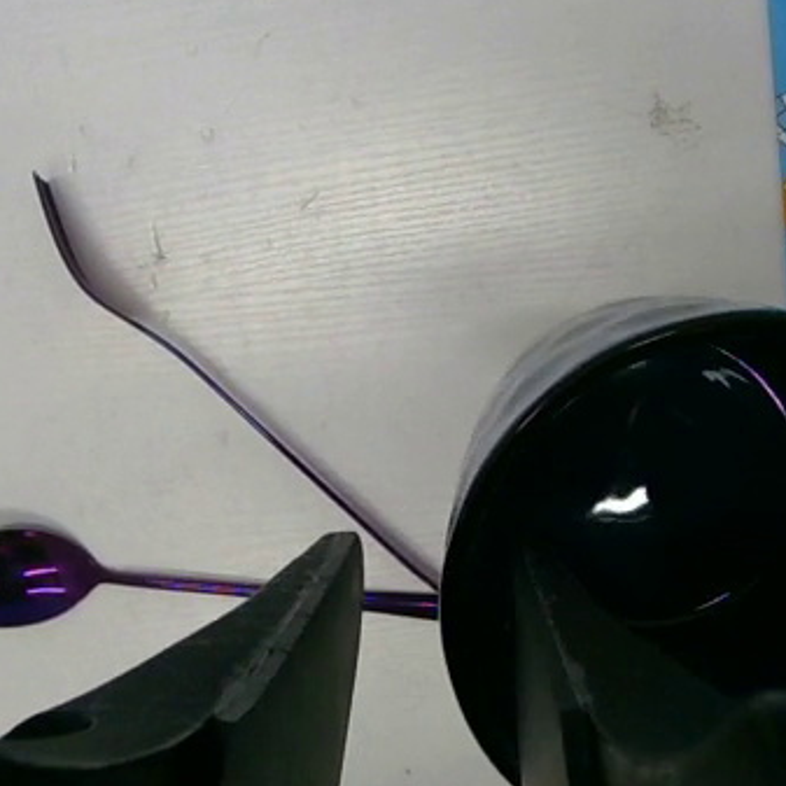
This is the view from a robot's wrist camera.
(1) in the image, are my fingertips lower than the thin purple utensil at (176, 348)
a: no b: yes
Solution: b: yes
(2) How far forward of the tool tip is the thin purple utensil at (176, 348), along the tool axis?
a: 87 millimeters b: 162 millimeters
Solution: b: 162 millimeters
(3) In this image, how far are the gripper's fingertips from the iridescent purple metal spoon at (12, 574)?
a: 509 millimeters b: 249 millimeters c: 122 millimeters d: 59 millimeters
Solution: b: 249 millimeters
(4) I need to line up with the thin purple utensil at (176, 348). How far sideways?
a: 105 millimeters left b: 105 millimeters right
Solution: a: 105 millimeters left
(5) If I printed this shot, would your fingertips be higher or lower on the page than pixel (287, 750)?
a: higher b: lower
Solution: a: higher
